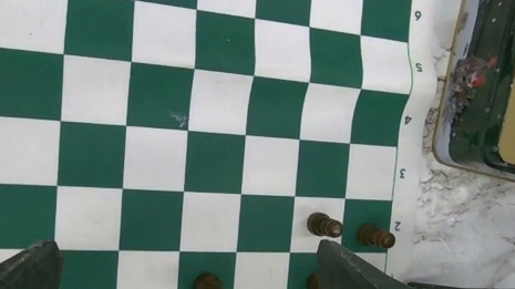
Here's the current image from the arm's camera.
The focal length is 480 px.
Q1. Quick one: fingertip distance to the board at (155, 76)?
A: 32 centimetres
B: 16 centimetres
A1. B

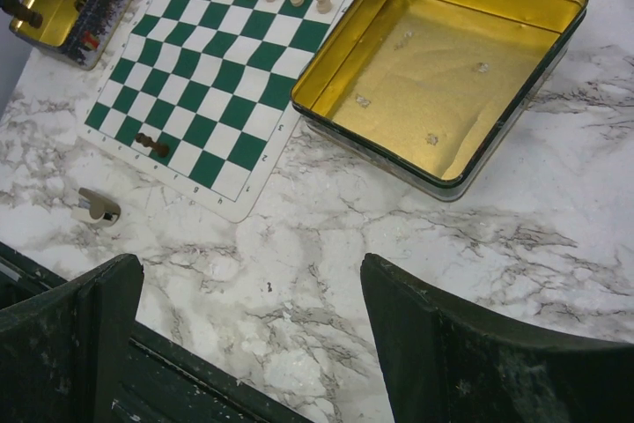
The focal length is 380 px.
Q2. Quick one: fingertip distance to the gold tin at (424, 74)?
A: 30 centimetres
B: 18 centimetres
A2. A

